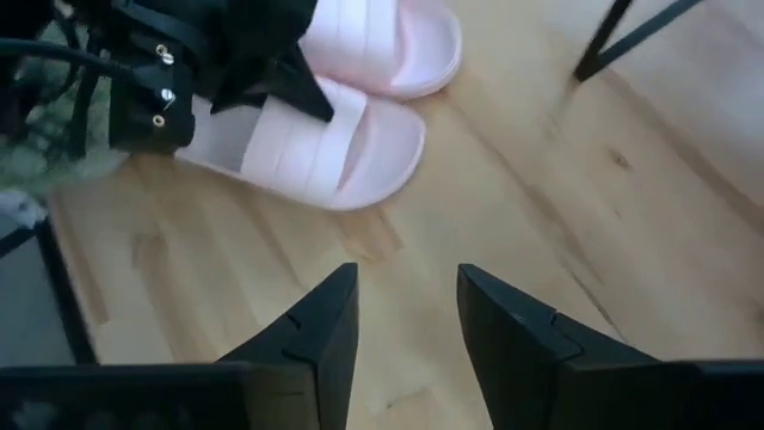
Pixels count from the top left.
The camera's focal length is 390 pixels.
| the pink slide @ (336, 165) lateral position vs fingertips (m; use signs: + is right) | -0.044 |
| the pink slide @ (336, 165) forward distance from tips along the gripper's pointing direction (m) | 0.188 |
